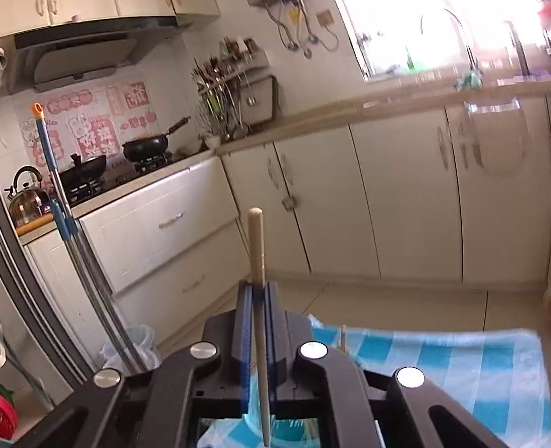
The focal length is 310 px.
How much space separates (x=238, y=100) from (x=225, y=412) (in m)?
1.958

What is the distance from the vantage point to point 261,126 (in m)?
1.808

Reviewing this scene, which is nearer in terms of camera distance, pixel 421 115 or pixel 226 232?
pixel 421 115

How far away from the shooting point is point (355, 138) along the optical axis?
43.22 inches

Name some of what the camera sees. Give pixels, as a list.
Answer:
- chopstick (257, 249)

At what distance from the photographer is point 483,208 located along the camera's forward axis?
0.904 metres

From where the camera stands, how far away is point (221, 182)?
60.70 inches

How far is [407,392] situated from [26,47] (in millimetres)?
1523

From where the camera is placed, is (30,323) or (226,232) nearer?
(30,323)

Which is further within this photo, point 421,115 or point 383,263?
point 383,263

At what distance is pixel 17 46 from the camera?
2.554ft

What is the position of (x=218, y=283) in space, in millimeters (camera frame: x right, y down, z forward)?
(-296, 309, 1564)

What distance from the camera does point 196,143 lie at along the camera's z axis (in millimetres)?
2024

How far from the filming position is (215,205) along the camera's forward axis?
1.510 metres

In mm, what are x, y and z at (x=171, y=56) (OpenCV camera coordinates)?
(-741, -1206, 1900)

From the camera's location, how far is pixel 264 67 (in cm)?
174.3

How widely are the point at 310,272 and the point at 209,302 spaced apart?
538 mm

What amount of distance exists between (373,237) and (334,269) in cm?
28.6
